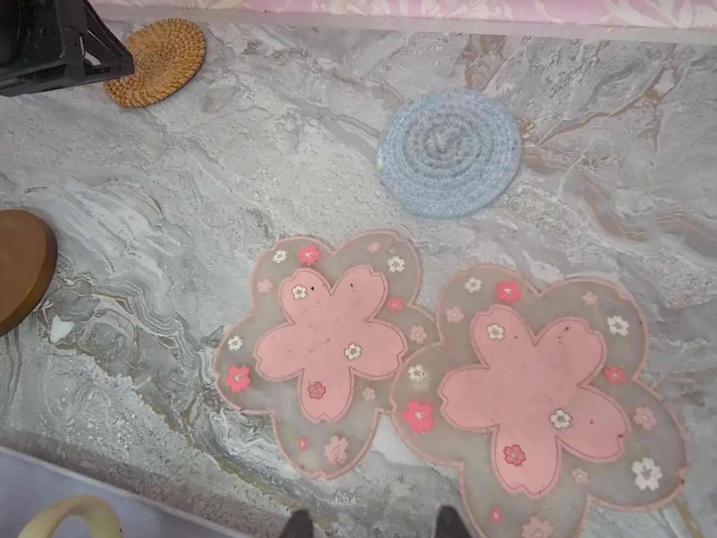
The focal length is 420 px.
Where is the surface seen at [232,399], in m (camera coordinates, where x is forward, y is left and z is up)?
(0.274, 0.080, -0.079)

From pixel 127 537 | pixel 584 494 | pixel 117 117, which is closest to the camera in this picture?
pixel 584 494

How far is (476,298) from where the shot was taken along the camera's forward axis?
267 mm

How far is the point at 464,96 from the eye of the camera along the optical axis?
1.092ft

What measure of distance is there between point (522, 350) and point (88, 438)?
28.6cm

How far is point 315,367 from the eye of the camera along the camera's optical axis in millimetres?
271

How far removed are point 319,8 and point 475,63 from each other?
0.607 ft

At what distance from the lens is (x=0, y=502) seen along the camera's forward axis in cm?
27.5

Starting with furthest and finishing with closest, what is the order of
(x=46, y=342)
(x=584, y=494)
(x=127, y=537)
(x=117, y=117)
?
(x=117, y=117) > (x=46, y=342) > (x=127, y=537) > (x=584, y=494)

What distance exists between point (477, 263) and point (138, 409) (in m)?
0.244

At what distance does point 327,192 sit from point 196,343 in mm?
140

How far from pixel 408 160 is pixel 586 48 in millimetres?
166

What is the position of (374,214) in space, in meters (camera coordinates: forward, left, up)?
(0.313, -0.013, 0.036)

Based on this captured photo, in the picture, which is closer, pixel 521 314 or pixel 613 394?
pixel 613 394

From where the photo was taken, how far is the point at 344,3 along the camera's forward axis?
1.415 ft

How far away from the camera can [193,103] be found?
0.404 meters

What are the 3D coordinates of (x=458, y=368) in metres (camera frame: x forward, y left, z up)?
(0.250, -0.060, -0.056)

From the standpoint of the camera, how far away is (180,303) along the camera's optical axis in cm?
31.4

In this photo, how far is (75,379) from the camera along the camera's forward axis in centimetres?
30.6

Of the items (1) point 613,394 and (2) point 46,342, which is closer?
(1) point 613,394

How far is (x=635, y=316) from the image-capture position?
24.5cm

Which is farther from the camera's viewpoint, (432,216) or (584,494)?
(432,216)

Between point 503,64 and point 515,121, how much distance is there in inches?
2.25
